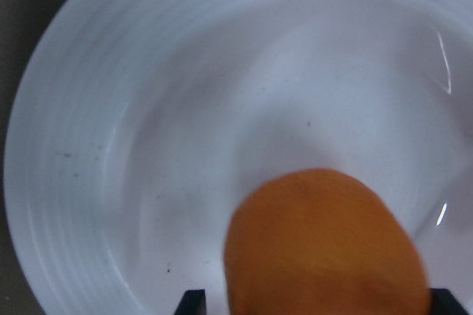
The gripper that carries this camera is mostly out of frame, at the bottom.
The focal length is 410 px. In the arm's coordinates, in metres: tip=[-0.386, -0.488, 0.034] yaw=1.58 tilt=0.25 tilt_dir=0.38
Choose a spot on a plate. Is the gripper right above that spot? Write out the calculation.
Plate: at (199, 72)
Going straight down, the gripper lands at: (308, 287)
Offset right in the image ≈ -0.037 m
Offset up in the image ≈ 0.089 m
Image right, in the arm's axes = (cos(yaw), sin(yaw)) = (cos(1.58), sin(1.58)) = (-0.009, 1.000)
Image up, in the arm's axes = (-sin(yaw), cos(yaw)) = (-1.000, -0.009)
Move = offset right × image right + offset up × image up = -0.037 × (-0.009, 1.000) + 0.089 × (-1.000, -0.009) = (-0.089, -0.038) m
Goal = tip + move = (-0.386, -0.488) + (-0.089, -0.038) = (-0.475, -0.526) m
Distance to move = √((-0.089)² + (-0.038)²) = 0.097 m
Lined up (within 0.02 m)? 0.097 ≥ 0.02, so no
